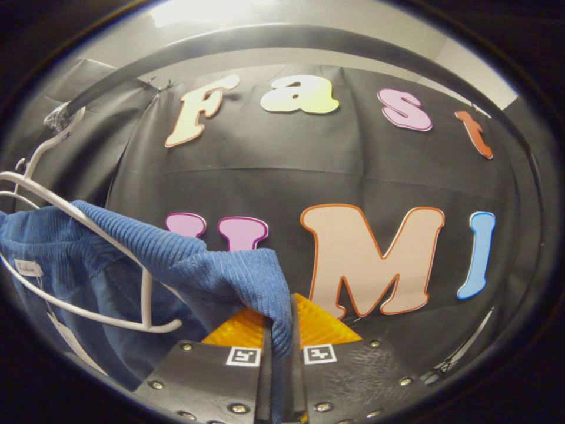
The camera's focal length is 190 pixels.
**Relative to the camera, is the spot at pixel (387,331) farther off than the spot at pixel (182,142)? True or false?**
False.

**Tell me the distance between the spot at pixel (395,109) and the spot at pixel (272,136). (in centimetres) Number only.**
46.7

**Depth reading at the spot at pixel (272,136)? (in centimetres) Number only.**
47.1

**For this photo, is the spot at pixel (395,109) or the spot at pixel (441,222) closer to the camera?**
spot at pixel (441,222)

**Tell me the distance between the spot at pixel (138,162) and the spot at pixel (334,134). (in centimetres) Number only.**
68.4

